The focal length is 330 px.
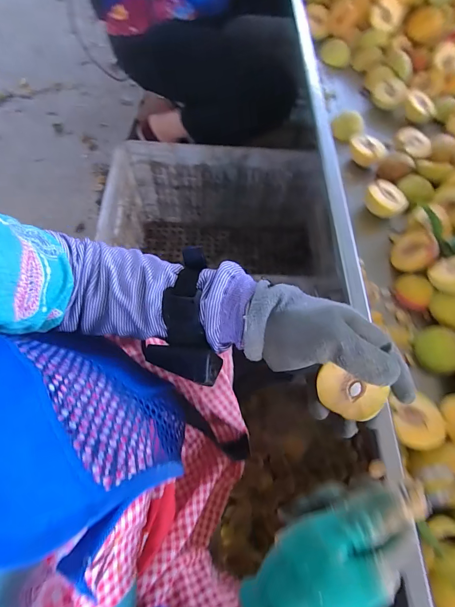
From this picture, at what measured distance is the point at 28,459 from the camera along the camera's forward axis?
0.153 metres

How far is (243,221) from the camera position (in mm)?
1010

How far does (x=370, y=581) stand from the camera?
20.6 cm

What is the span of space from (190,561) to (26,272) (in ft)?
1.077

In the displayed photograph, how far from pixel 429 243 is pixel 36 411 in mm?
497

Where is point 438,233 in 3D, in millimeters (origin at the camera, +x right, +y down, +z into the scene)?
(307, -102, 484)

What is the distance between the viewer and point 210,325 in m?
0.288

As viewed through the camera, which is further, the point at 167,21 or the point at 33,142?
the point at 33,142

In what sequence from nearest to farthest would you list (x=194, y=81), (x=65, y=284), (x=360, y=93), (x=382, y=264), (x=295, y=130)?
(x=65, y=284)
(x=382, y=264)
(x=360, y=93)
(x=194, y=81)
(x=295, y=130)

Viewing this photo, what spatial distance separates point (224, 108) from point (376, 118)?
1.376ft

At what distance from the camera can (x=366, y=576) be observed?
20.6 centimetres

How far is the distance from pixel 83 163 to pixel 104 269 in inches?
39.19

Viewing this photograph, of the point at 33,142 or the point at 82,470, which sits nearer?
the point at 82,470

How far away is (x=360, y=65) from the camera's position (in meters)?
0.721

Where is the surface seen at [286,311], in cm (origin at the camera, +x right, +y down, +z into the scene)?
(4.8, 0.7, 26.8)

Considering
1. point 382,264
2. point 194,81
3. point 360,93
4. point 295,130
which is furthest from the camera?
point 295,130

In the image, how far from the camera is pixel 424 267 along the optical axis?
471mm

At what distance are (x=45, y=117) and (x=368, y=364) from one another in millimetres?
1400

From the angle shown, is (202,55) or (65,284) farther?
(202,55)

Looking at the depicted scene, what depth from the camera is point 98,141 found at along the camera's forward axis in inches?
45.54

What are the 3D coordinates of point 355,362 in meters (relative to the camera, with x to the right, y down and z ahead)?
(0.097, 0.045, 0.254)

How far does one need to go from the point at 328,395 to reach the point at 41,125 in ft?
4.425

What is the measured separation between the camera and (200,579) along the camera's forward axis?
0.336 metres
